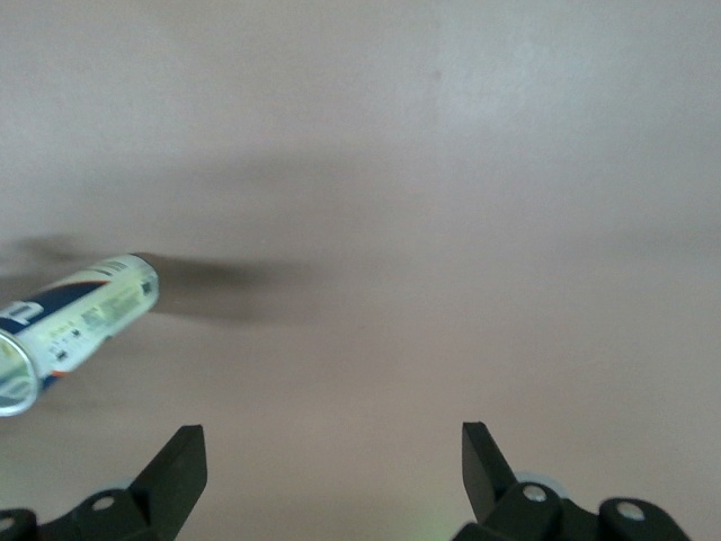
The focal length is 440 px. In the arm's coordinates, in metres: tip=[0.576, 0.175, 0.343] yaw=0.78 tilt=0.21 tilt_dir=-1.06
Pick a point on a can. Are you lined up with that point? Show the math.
Can: pixel (53, 329)
Going straight down, the gripper lands at: (367, 228)
Error right in the image ≈ -0.251 m
Error up in the image ≈ -0.044 m
Image right, in the arm's axes = (cos(yaw), sin(yaw)) = (cos(0.78), sin(0.78)) = (0.711, 0.703)
Image up, in the arm's axes = (-sin(yaw), cos(yaw)) = (-0.703, 0.711)
Move = error right * image right + error up * image up = -0.251 * (0.711, 0.703) + (-0.044) * (-0.703, 0.711) = (-0.148, -0.208) m
Goal = tip + move = (0.576, 0.175) + (-0.148, -0.208) = (0.428, -0.033) m
Length of the move = sqrt((-0.148)^2 + (-0.208)^2) = 0.255 m
Lined up (within 0.02 m)? 0.255 >= 0.02, so no
